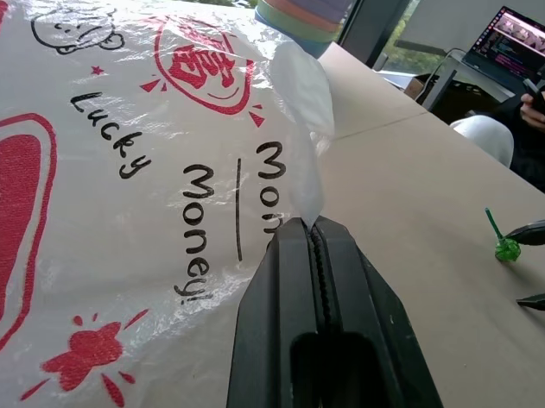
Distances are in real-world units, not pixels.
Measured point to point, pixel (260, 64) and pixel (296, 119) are 33 millimetres apart.
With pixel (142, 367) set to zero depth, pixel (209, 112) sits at 24 millimetres.
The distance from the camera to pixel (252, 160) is 115 millimetres.
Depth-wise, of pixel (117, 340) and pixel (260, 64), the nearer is pixel (117, 340).
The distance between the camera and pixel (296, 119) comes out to 115 millimetres.
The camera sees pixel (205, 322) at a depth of 107 millimetres.
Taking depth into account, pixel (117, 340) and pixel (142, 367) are 12 millimetres apart.
